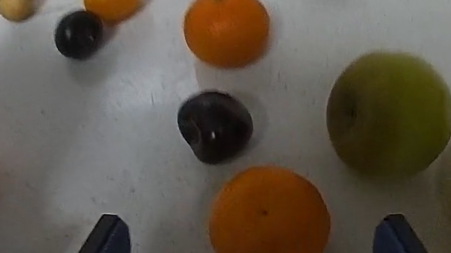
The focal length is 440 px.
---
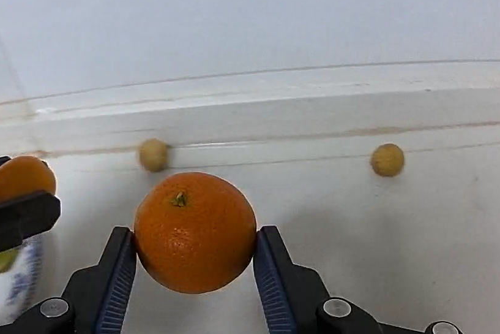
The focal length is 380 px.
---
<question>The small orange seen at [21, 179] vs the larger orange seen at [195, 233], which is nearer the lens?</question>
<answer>The larger orange.</answer>
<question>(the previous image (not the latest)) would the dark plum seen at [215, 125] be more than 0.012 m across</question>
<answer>Yes.</answer>
